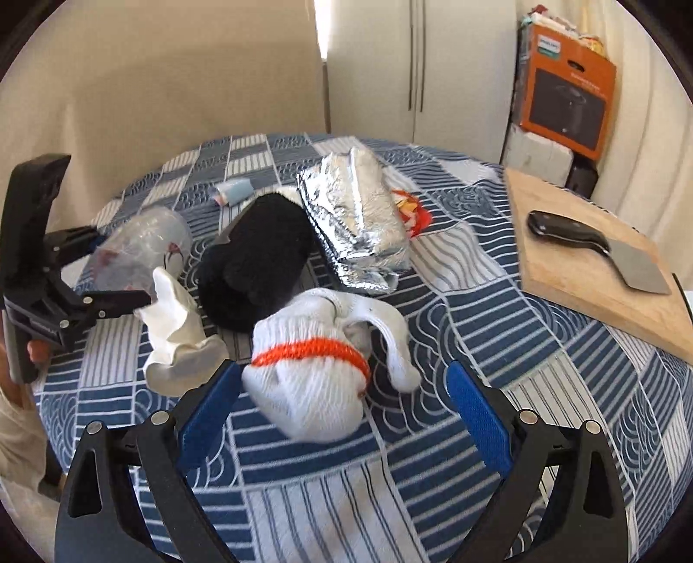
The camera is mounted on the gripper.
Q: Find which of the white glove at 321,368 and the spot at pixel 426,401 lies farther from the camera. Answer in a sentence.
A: Between the white glove at 321,368 and the spot at pixel 426,401, the object deeper in the scene is the spot at pixel 426,401.
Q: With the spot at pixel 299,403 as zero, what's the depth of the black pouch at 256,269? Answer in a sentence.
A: Measured from the camera, the black pouch at 256,269 sits behind the spot at pixel 299,403 by 3.9 cm.
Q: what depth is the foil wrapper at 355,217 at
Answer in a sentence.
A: In this image, the depth of the foil wrapper at 355,217 is roughly 14.0 cm.
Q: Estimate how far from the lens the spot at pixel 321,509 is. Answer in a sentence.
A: Along the camera's viewing axis, the spot at pixel 321,509 is 9.3 cm out.
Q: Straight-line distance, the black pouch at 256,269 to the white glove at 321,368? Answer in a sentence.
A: The direct distance between the black pouch at 256,269 and the white glove at 321,368 works out to 6.2 cm.
